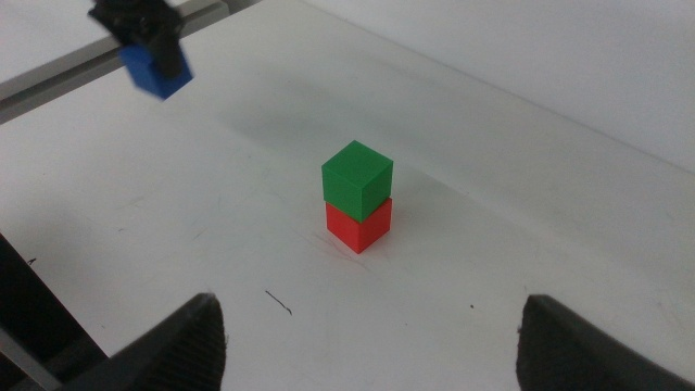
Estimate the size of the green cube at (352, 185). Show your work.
True span ≈ 6.9 cm
Opposite edges: (338, 209), (374, 151)
Span in the image = √((374 − 338)² + (209 − 151)²) = 68 px
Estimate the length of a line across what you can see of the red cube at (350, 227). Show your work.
True span ≈ 6.7 cm
Opposite edges: (328, 229), (390, 224)
Span in the image = √((390 − 328)² + (229 − 224)²) = 62 px
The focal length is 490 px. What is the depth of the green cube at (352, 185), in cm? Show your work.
Depth = focal length × true span / span in the image = 490 × 6.9 / 68 = 49.7 cm
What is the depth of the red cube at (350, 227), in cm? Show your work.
Depth = focal length × true span / span in the image = 490 × 6.7 / 62 = 53.0 cm
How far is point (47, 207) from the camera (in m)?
0.569
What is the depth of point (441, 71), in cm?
73.6
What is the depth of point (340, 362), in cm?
44.6
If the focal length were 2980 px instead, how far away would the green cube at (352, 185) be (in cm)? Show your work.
Depth = focal length × true span / span in the image = 2980 × 6.9 / 68 = 302.4 cm
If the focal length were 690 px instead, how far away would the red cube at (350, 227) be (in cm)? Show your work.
Depth = focal length × true span / span in the image = 690 × 6.7 / 62 = 74.6 cm
